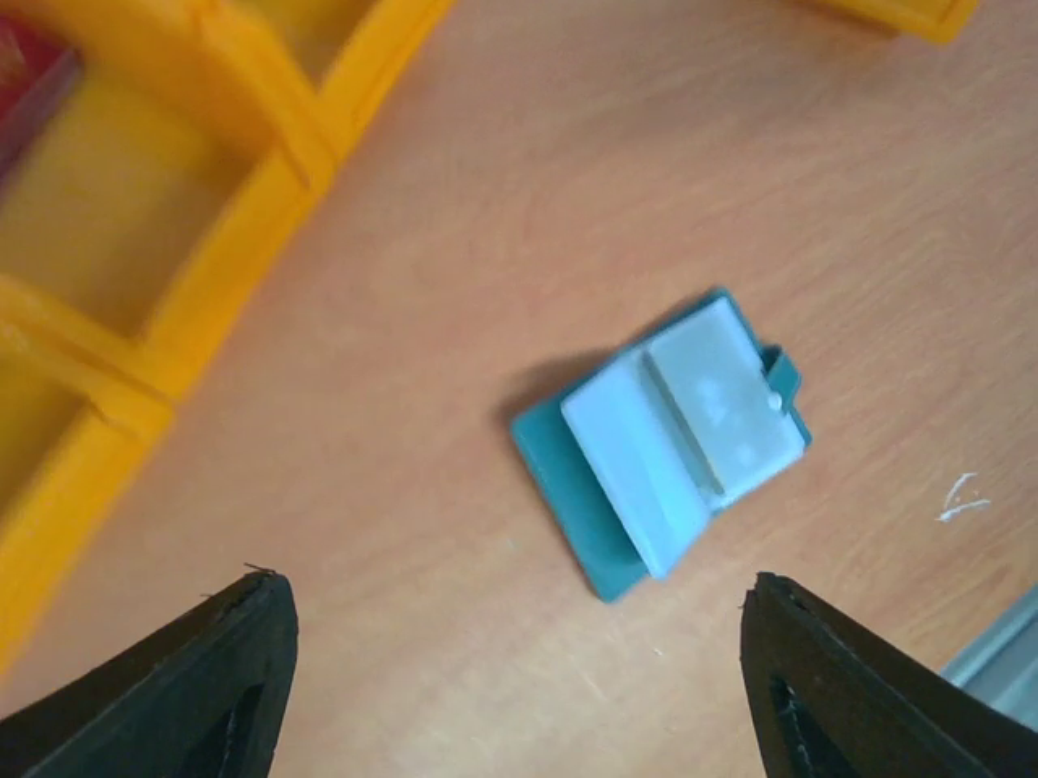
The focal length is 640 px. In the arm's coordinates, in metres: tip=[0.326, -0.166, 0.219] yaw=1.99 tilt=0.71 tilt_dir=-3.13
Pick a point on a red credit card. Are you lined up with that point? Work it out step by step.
Red credit card: pixel (38, 64)
Spot straight below the gripper: (373, 539)
Offset right in the image ≈ -0.148 m
Offset up in the image ≈ 0.191 m
Image right, in the arm's axes = (cos(yaw), sin(yaw)) = (cos(1.99), sin(1.99)) = (-0.407, 0.913)
Image up, in the arm's axes = (-sin(yaw), cos(yaw)) = (-0.913, -0.407)
Move = offset right · image right + offset up · image up = -0.148 · (-0.407, 0.913) + 0.191 · (-0.913, -0.407) = (-0.114, -0.213) m
Goal = tip + move = (0.326, -0.166) + (-0.114, -0.213) = (0.212, -0.379) m
Length of the move = √((-0.114)² + (-0.213)²) = 0.242 m
Lined up (within 0.02 m)? 0.242 ≥ 0.02, so no
